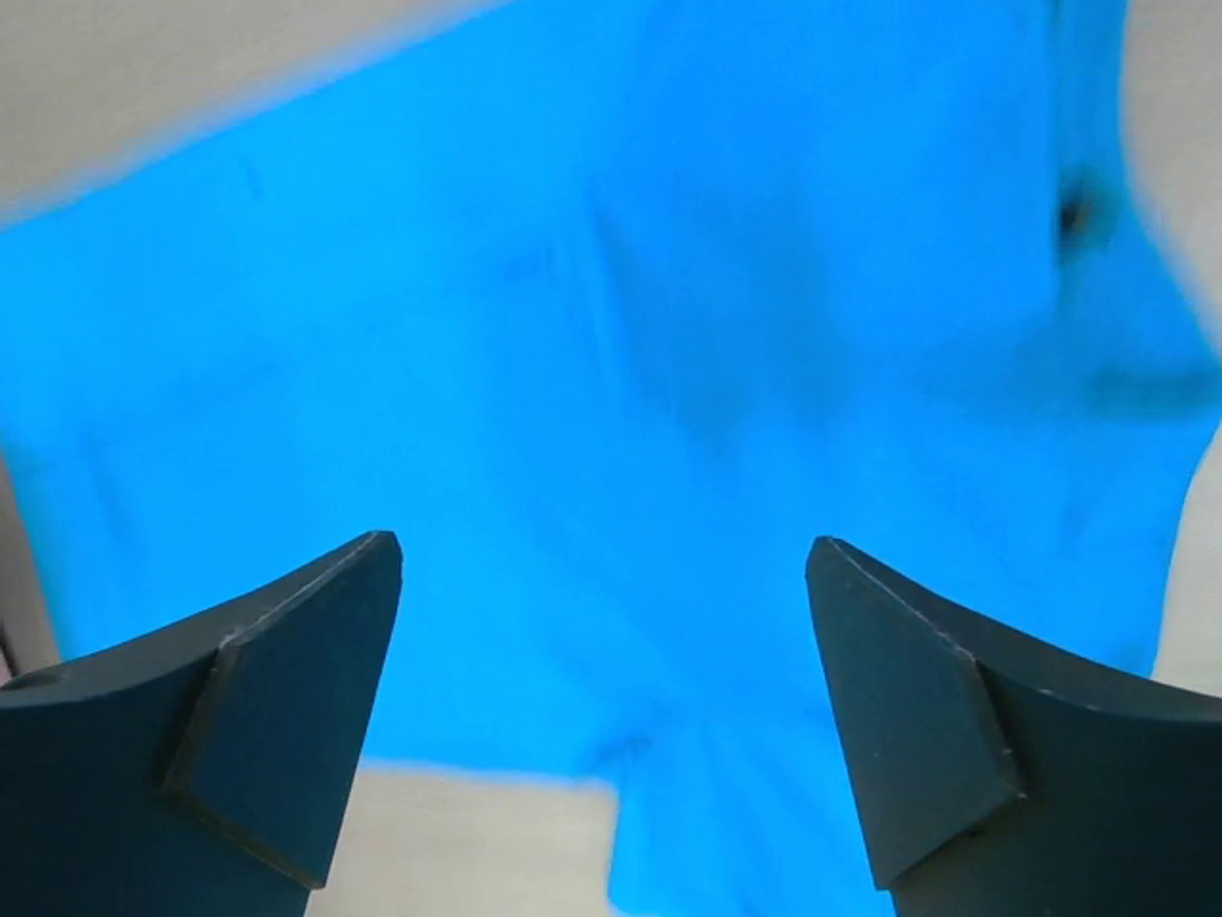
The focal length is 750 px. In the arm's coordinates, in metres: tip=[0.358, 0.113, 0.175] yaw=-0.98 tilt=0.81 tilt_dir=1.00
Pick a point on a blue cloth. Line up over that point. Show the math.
Blue cloth: at (617, 300)
Spot straight below the gripper: (765, 450)
Error right in the picture ≈ -0.063 m
Error up in the picture ≈ 0.059 m
Picture right, in the arm's axes = (cos(yaw), sin(yaw)) = (cos(-0.98), sin(-0.98)) = (0.557, -0.830)
Picture up, in the arm's axes = (-sin(yaw), cos(yaw)) = (0.830, 0.557)
Move = error right × picture right + error up × picture up = -0.063 × (0.557, -0.830) + 0.059 × (0.830, 0.557) = (0.014, 0.085) m
New position = tip + move = (0.358, 0.113) + (0.014, 0.085) = (0.372, 0.198) m
Length of the move = √(0.014² + 0.085²) = 0.086 m
Already lined up (within 0.02 m)? 0.086 ≥ 0.02, so no
